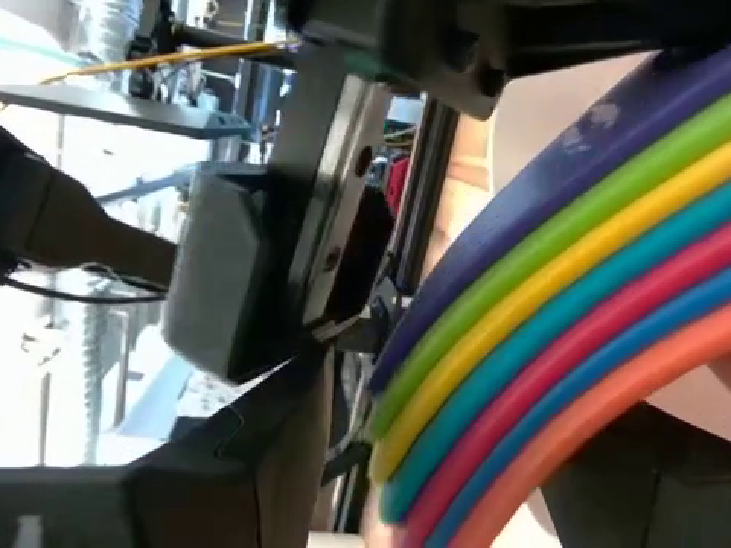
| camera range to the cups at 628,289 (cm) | 6.3 |
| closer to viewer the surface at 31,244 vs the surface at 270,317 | surface at 270,317 |
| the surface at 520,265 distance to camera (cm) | 7.2 |
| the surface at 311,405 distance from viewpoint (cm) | 8.5 |
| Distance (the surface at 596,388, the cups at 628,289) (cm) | 1.4 |
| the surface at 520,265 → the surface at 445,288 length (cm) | 1.3 |
